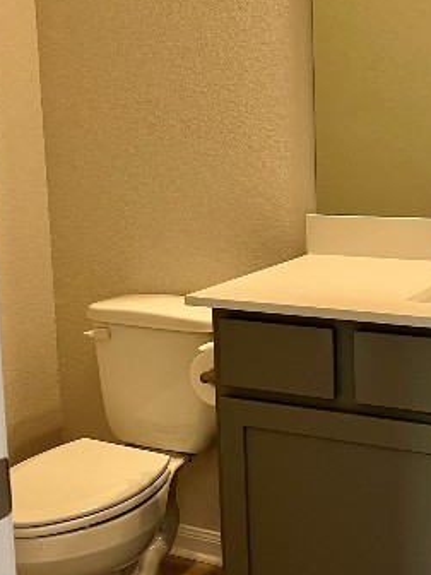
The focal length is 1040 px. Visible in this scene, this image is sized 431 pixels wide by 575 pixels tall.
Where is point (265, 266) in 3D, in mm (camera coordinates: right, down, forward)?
(128, -55, 2609)

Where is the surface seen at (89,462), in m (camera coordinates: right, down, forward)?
(-0.29, 0.40, 2.42)

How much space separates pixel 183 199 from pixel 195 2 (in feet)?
1.65

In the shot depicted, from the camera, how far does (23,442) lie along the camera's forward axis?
2.98 m

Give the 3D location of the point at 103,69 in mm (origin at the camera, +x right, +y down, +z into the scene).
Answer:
(-300, -588, 2789)

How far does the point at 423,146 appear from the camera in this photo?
2314 mm

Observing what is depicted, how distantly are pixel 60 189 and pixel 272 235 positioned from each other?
2.32ft

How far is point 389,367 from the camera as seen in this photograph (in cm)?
188

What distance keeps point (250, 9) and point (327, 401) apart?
105cm

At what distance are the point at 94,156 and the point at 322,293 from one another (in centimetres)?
104

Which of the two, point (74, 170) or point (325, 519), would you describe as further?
point (74, 170)

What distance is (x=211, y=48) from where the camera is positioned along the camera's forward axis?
2.59m

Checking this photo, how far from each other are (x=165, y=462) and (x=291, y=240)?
0.62 metres

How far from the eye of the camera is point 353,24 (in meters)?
2.36

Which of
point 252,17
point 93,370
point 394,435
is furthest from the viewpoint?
point 93,370

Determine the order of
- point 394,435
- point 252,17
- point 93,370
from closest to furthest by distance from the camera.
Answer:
point 394,435, point 252,17, point 93,370

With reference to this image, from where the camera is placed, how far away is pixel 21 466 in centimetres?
242

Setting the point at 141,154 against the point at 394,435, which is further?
the point at 141,154

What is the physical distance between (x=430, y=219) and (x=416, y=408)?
0.61 m

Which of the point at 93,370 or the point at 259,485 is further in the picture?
the point at 93,370

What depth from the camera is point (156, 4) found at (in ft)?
8.72

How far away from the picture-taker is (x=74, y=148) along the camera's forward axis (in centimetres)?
289

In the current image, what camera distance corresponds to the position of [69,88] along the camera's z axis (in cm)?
287
